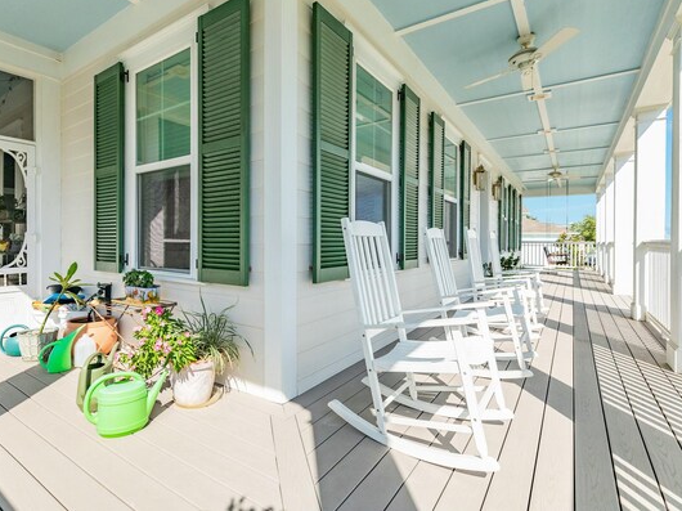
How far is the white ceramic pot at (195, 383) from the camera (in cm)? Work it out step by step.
Endpoints: (196, 361), (195, 407)
Actual span: about 26.4 cm
Span in the image = sqrt((196 - 195)^2 + (407 - 361)^2) = 46 px
Focal length: about 390 px
Depth = focal length * actual span / span in the image = 390 * 26.4 / 46 = 223.8 cm
